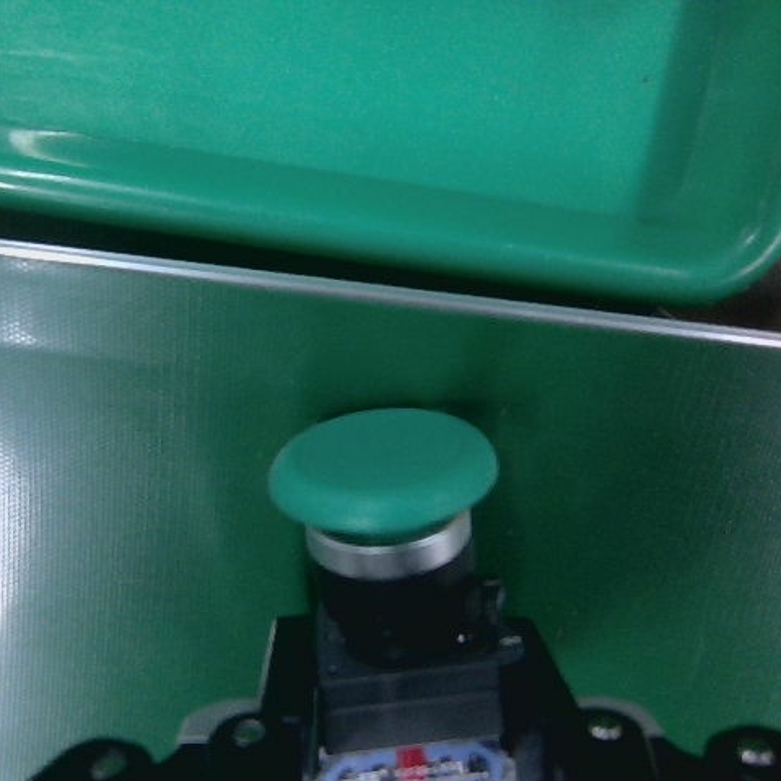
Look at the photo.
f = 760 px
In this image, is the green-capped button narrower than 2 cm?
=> No
